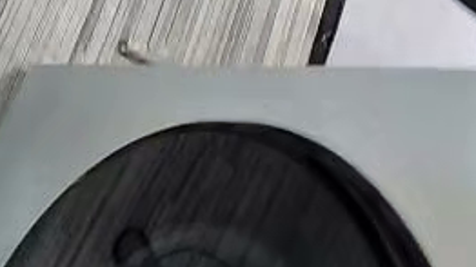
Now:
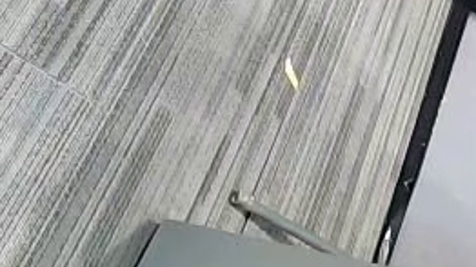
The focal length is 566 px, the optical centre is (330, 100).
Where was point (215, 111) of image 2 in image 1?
out of view
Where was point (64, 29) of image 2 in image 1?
out of view
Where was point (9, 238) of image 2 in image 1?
out of view
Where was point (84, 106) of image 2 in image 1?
out of view
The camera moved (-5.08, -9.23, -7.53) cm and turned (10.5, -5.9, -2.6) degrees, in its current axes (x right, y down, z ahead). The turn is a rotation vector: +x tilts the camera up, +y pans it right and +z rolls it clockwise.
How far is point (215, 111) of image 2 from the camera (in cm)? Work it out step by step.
In image 1: out of view, so can't triangulate
Depth by eye ≈ 88.3 cm
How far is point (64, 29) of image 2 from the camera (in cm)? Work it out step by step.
In image 1: out of view, so can't triangulate
Depth by eye ≈ 72.1 cm
